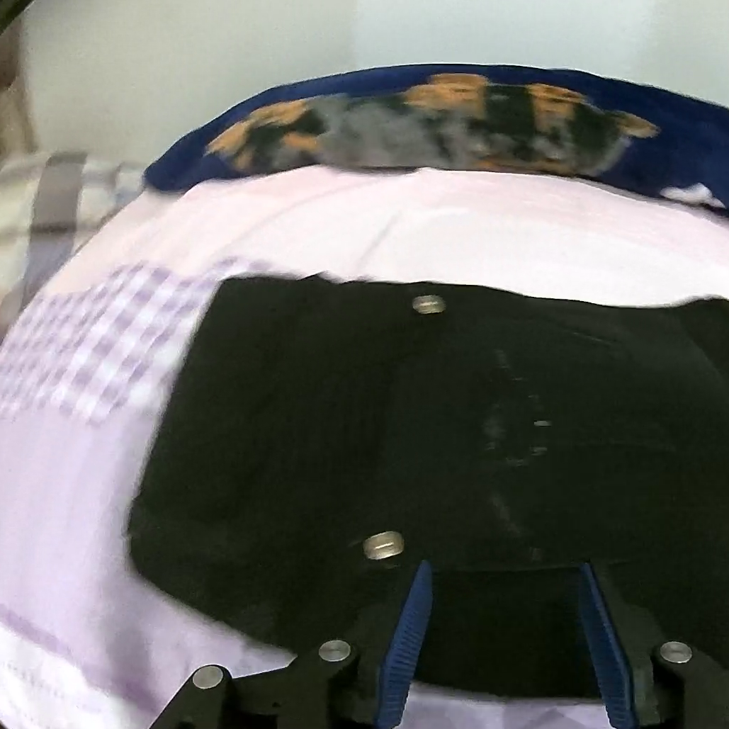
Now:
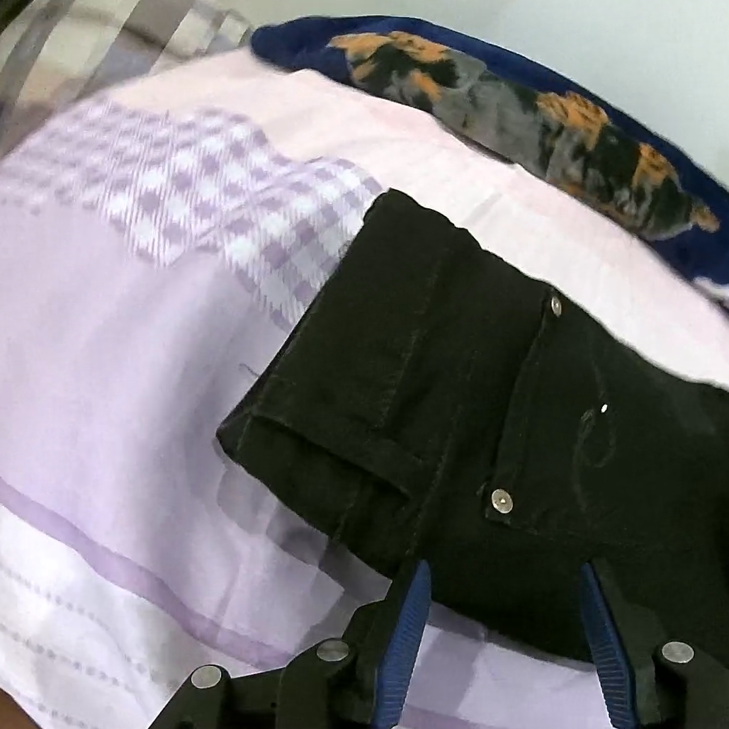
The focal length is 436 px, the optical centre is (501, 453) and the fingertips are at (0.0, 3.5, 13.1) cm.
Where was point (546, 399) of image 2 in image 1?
[434, 413]
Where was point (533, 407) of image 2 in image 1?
[416, 428]
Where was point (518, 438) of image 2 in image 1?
[405, 467]
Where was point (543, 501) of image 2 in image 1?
[447, 530]
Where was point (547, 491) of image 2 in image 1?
[452, 515]
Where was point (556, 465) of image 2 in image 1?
[461, 481]
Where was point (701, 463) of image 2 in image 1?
[683, 404]
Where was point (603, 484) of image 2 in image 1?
[538, 481]
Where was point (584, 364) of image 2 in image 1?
[481, 352]
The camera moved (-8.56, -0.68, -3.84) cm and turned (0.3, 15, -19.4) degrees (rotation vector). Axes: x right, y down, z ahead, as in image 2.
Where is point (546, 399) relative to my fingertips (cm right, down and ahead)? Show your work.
In image 1: (434, 413)
Lens distortion: small
With the camera's turn undone = (434, 413) rotated by (-0.3, -15, 19.4) degrees = (330, 371)
Shift in x = 330 - 546 = -216 px
Pixels from centre = 330 - 501 = -171 px
Depth = (focal length * move right - pixels from centre * move ahead) / shift = (436 * (-8.56) - (-171) * (-3.84)) / (-216) = (-3732.16 - 656.64) / (-216) = -4388.8 / (-216) = 20.3 cm
Right of the camera = (x - centre x) * depth / focal length = (546 - 501) * 20.3 / 436 = 2.1 cm
Down from the camera = (y - centre y) * depth / focal length = (399 - 453) * 20.3 / 436 = -2.5 cm
From the fingertips = (right, down, depth) - fingertips = (2.1, -2.5, 20.3) - (0.0, 3.5, 13.1) = (2.1, -6.0, 7.2) cm
Is that point where the fingertips would close? no
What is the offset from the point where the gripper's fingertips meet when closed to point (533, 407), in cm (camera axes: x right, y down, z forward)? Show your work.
In image 1: (416, 428)
Lens distortion: small
With the camera's turn undone = (416, 428) rotated by (-0.3, -15, 19.4) degrees = (305, 379)
Shift in x = 305 - 533 = -228 px
Pixels from centre = 305 - 501 = -196 px
Depth = (focal length * move right - pixels from centre * move ahead) / shift = (436 * (-8.56) - (-196) * (-3.84)) / (-228) = (-3732.16 - 752.64) / (-228) = -4484.8 / (-228) = 19.7 cm
Right of the camera = (x - centre x) * depth / focal length = (533 - 501) * 19.7 / 436 = 1.4 cm
Down from the camera = (y - centre y) * depth / focal length = (407 - 453) * 19.7 / 436 = -2.1 cm
From the fingertips = (right, down, depth) - fingertips = (1.4, -2.1, 19.7) - (0.0, 3.5, 13.1) = (1.4, -5.6, 6.6) cm
Is that point where the fingertips would close? no
